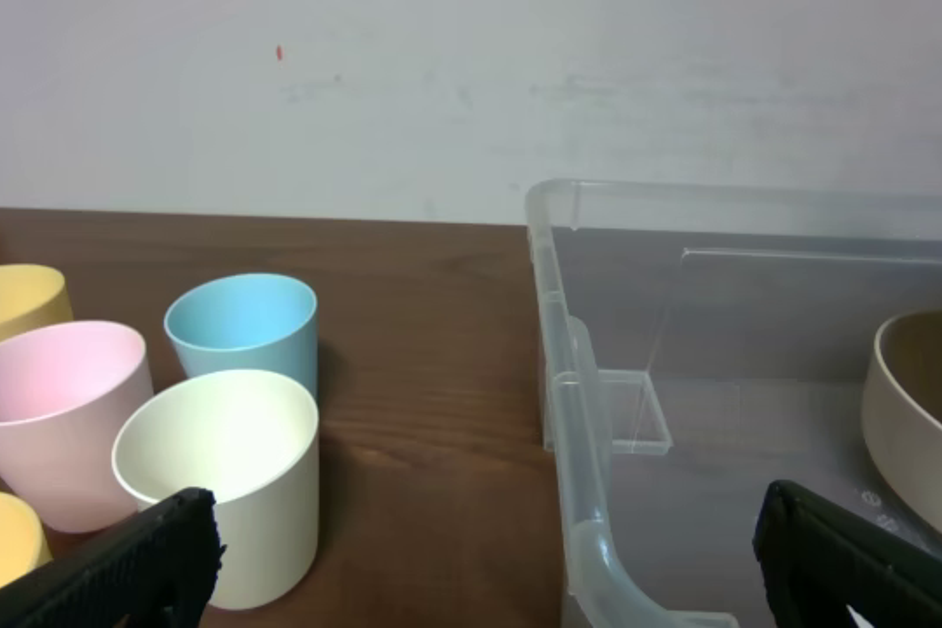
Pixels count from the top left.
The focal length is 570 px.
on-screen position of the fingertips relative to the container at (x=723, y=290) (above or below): Below
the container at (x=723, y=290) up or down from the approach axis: Down
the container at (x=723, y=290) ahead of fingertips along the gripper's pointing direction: 25.1 cm
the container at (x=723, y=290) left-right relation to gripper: Right
